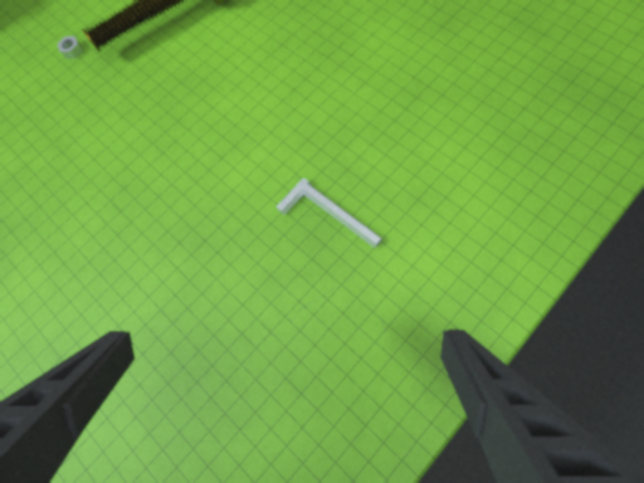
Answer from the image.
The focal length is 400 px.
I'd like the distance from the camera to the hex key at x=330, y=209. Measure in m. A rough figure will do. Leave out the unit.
0.22
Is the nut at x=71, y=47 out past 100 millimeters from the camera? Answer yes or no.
Yes
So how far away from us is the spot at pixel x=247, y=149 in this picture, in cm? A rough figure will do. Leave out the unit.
24
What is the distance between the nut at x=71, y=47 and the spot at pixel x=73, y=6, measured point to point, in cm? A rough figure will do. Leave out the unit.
5
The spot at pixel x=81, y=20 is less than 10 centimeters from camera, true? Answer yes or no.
No
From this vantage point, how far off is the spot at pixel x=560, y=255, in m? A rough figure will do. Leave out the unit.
0.20
